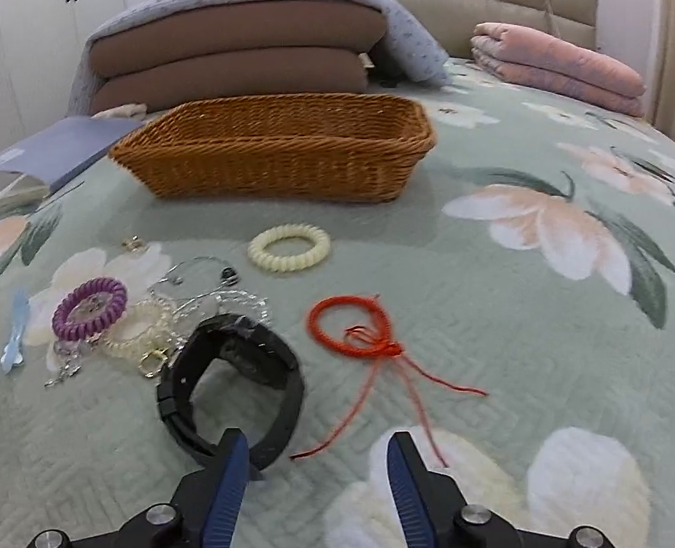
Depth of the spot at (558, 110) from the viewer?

Maybe 81.1 centimetres.

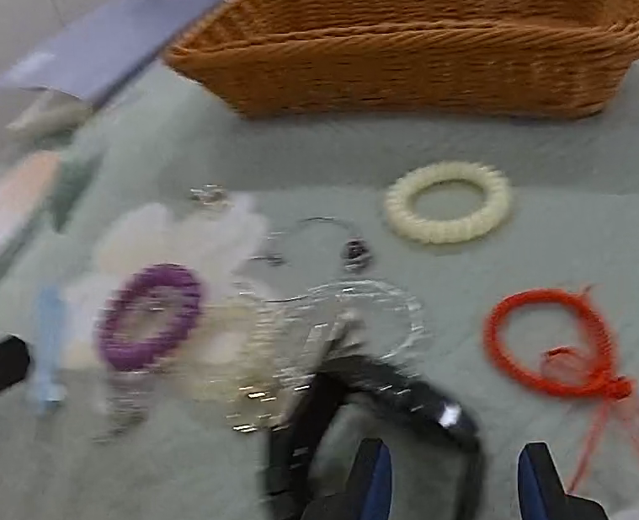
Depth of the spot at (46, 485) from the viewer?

Maybe 18.8 centimetres.

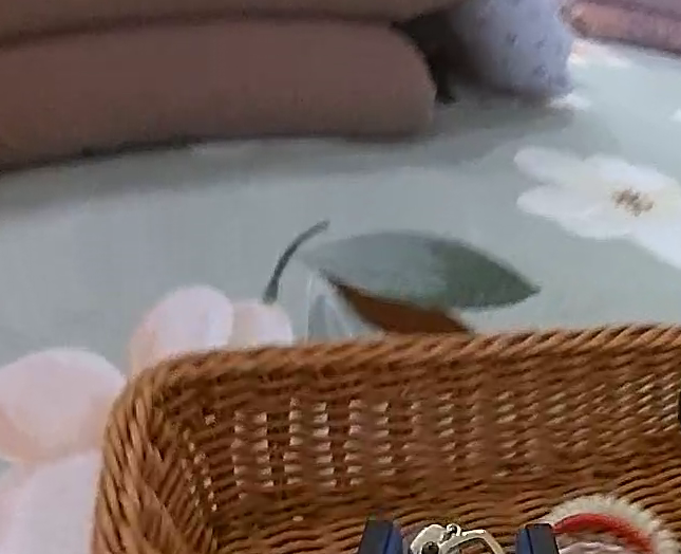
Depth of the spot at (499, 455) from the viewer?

Maybe 23.8 centimetres.

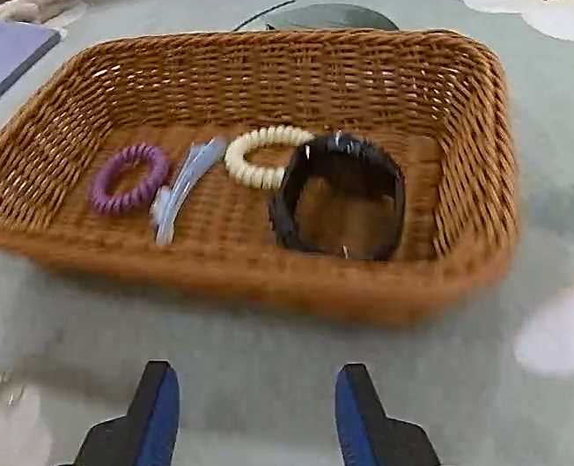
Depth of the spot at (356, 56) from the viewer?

Maybe 30.7 centimetres.

